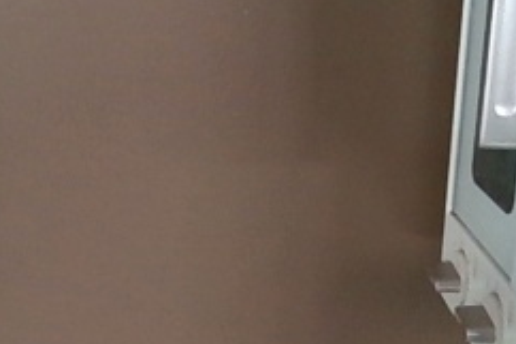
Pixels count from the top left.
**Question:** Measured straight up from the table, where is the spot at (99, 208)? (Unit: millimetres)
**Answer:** 0 millimetres

